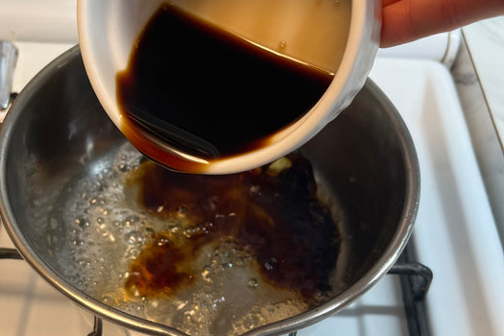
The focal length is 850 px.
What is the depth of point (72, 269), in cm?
29.3
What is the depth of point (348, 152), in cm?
30.1
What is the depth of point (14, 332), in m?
0.27
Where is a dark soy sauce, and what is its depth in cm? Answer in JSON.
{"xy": [208, 90], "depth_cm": 24.4}
